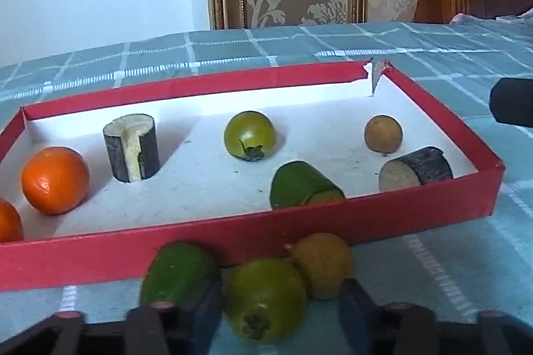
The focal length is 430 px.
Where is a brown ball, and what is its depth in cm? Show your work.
Location: (383, 133)
Edges: (364, 128), (402, 140)
Span in the image = sqrt((402 - 364)**2 + (140 - 128)**2) = 40 px
Actual span ~ 2.7 cm
Depth = focal length * actual span / span in the image = 430 * 2.7 / 40 = 29.0 cm
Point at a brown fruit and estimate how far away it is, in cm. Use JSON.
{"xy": [323, 270], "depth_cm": 17.3}
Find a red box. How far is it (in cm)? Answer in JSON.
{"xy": [242, 235], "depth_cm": 18.6}
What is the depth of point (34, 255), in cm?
16.9
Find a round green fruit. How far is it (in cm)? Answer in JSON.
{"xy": [265, 299], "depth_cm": 14.9}
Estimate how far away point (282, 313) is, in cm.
15.1
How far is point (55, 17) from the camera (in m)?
0.716
